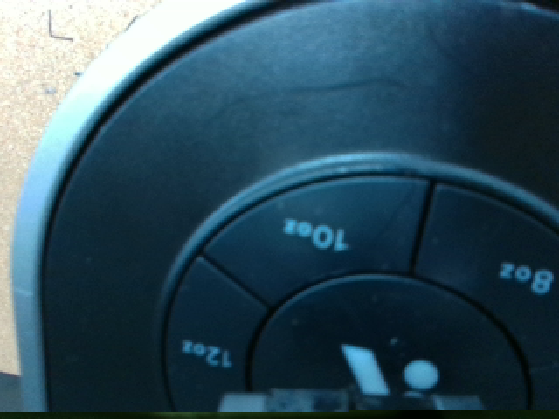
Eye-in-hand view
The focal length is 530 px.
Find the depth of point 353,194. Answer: 6.7 centimeters
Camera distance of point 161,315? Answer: 8.0 centimeters
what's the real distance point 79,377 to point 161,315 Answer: 2.1 centimeters
